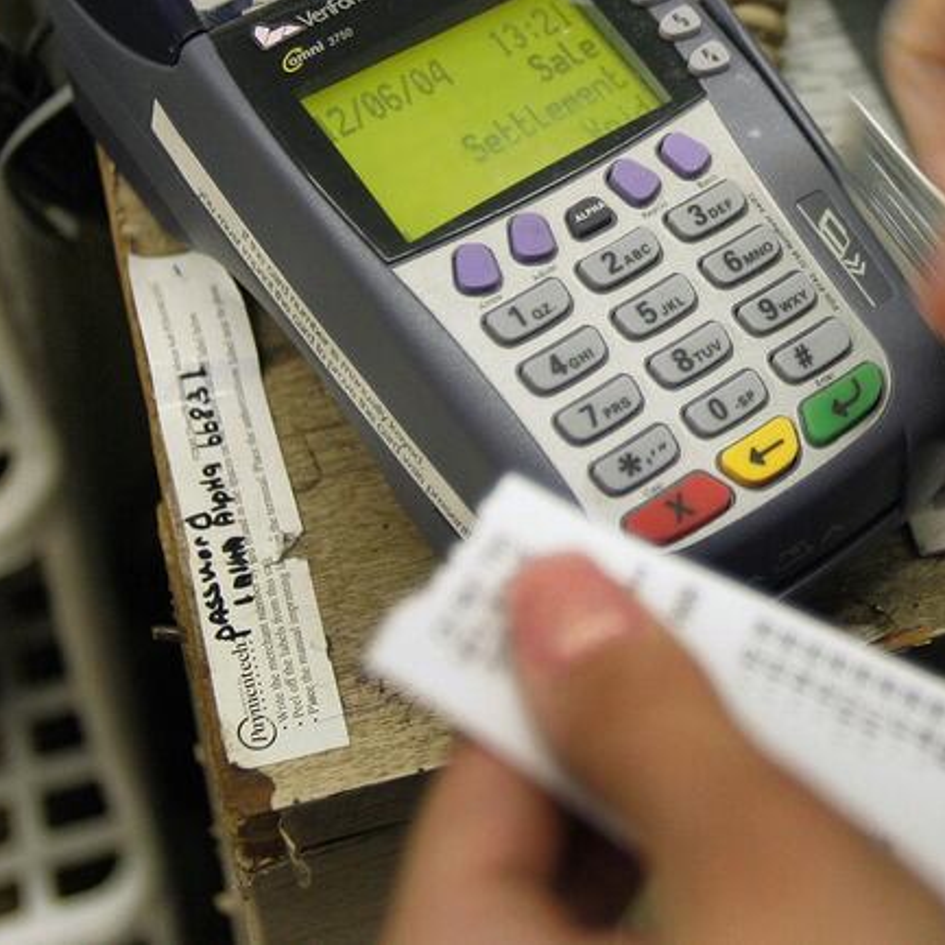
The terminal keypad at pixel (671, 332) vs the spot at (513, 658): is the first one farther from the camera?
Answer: yes
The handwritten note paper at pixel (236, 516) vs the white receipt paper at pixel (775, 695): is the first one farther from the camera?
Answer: yes
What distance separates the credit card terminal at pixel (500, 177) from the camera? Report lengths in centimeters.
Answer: about 51.3 centimeters
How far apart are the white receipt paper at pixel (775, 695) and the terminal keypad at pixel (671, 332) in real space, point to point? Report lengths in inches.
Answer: about 3.7 inches
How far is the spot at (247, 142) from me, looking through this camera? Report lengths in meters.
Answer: about 0.504 meters
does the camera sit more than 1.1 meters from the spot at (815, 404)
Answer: no
